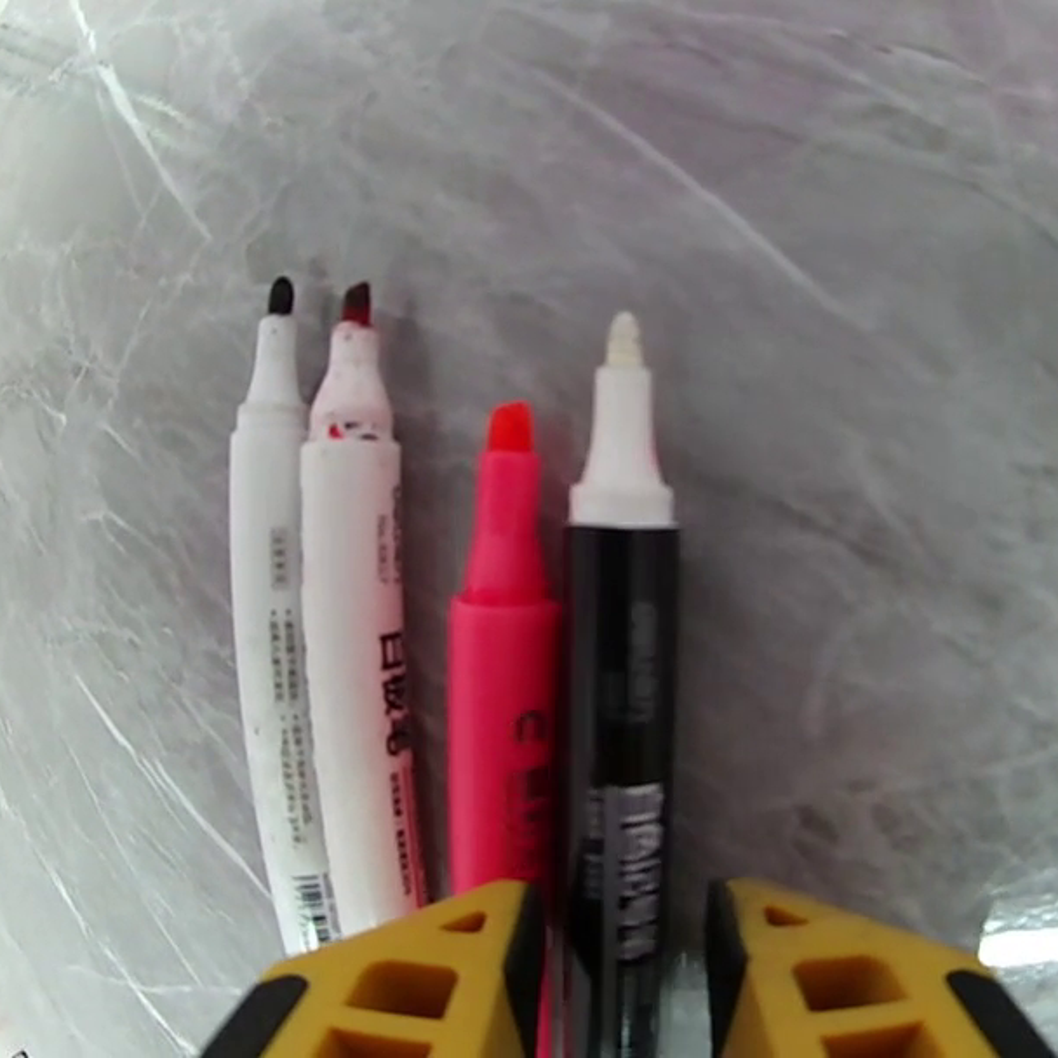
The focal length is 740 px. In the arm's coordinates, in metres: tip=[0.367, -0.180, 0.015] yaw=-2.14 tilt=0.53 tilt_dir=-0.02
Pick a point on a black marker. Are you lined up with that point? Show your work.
Black marker: pixel (622, 695)
Going straight down, the gripper lands at: (649, 909)
Error right in the image: about -0.003 m
Error up in the image: about 0.030 m
Image right, in the arm's axes = (cos(yaw), sin(yaw)) = (cos(-2.14), sin(-2.14)) = (-0.539, -0.842)
Image up, in the arm's axes = (-sin(yaw), cos(yaw)) = (0.842, -0.539)
Move = error right * image right + error up * image up = -0.003 * (-0.539, -0.842) + 0.030 * (0.842, -0.539) = (0.027, -0.014) m
Goal = tip + move = (0.367, -0.180) + (0.027, -0.014) = (0.394, -0.194) m
Distance to move = sqrt(0.027^2 + (-0.014)^2) = 0.030 m
Lined up (within 0.02 m)? 0.030 >= 0.02, so no
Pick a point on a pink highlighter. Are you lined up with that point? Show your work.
Pink highlighter: pixel (502, 695)
Going straight down, the gripper lands at: (649, 909)
Error right in the image: about -0.019 m
Error up in the image: about 0.029 m
Image right, in the arm's axes = (cos(yaw), sin(yaw)) = (cos(-2.14), sin(-2.14)) = (-0.539, -0.842)
Image up, in the arm's axes = (-sin(yaw), cos(yaw)) = (0.842, -0.539)
Move = error right * image right + error up * image up = -0.019 * (-0.539, -0.842) + 0.029 * (0.842, -0.539) = (0.035, 0.000) m
Goal = tip + move = (0.367, -0.180) + (0.035, 0.000) = (0.402, -0.180) m
Distance to move = sqrt(0.035^2 + 0.000^2) = 0.035 m
Lined up (within 0.02 m)? 0.035 >= 0.02, so no
